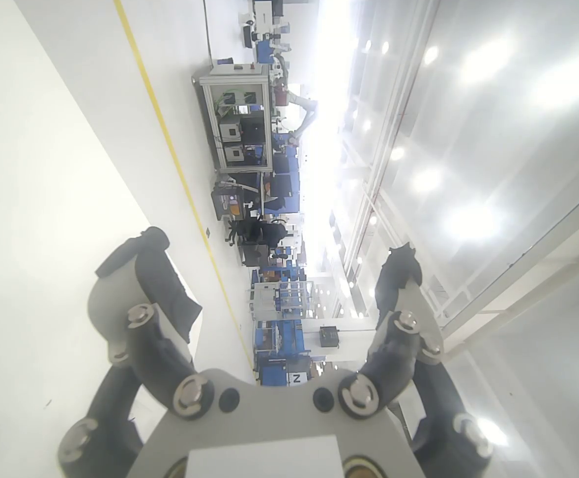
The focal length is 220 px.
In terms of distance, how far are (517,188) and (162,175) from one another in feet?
17.13

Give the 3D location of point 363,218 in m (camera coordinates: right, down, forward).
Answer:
(2.420, -0.663, 7.266)

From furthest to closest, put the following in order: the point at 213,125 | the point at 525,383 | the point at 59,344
the point at 525,383, the point at 213,125, the point at 59,344

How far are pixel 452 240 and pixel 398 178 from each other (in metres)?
2.33

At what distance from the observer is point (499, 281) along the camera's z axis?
12.588 ft

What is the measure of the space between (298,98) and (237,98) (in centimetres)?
95.7

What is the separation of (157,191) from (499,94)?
18.363ft

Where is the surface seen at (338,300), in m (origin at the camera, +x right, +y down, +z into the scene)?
(1.711, 2.196, 7.734)

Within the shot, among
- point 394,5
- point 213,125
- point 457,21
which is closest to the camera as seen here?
point 213,125

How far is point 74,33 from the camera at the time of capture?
3.698 feet

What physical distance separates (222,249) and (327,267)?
15.850 feet

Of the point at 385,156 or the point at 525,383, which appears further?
the point at 385,156

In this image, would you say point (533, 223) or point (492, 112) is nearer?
point (533, 223)

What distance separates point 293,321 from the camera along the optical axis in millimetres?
6724

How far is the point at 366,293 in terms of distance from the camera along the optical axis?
7.61m

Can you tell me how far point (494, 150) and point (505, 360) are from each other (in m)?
3.88

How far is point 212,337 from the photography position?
115.24 inches

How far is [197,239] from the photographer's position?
2.56 m

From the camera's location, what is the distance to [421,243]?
5741mm

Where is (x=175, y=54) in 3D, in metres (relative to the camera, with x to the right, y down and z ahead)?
(-1.148, -1.848, 2.214)

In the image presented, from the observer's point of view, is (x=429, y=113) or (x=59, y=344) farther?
(x=429, y=113)

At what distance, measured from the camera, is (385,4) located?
5783 mm

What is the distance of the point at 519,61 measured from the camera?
3.70 metres
